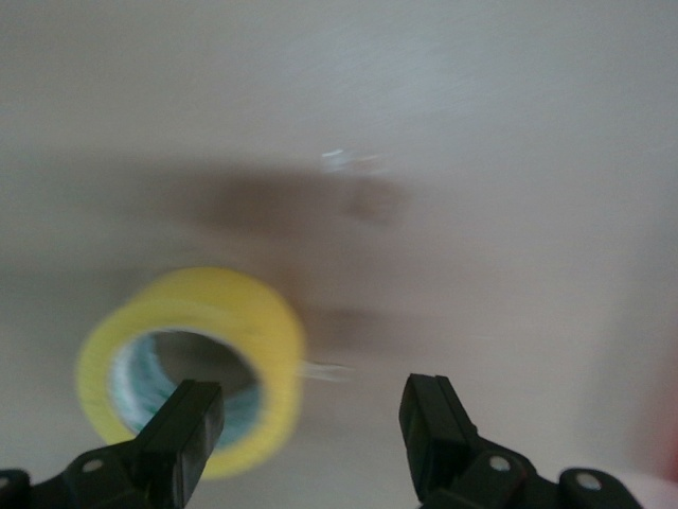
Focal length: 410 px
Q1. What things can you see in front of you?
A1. I can see a yellow roll of tape, two black gripper fingers, a pale surface and a blurry red patch at the right edge.

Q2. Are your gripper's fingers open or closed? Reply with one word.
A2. Open

Q3. Report the depth value at the spot at <367, 267>. I need it in millimeters. Just the number.
A3. 239

Q4. how about the spot at <649, 27>, is it farther than 300mm from the camera
(Y/N)
A4. N.

Q5. Say the depth of the tape at pixel <245, 318>. I need it in millimeters. Just the number.
A5. 189

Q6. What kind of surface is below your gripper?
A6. A smooth, pale, slightly shiny surface

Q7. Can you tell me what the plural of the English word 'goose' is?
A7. Geese

Q8. Please compute the straight-line distance between the spot at <314, 267> and the tape at pixel <245, 318>. I need it in millimeters. Just the number.
A8. 61

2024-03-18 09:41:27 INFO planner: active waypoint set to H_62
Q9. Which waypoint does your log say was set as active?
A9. H_62

